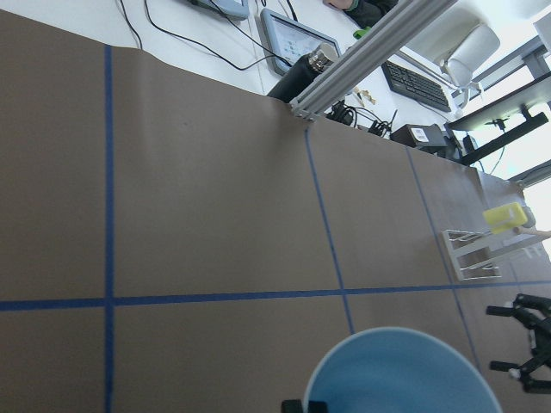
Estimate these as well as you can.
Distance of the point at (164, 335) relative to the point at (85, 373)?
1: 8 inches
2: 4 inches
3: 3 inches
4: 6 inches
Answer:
2
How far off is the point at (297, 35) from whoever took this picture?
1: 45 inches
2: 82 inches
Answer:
1
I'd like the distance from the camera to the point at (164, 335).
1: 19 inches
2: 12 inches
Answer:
1
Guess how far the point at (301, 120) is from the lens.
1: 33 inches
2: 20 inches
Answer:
1
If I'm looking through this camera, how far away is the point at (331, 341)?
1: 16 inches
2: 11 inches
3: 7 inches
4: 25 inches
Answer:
4
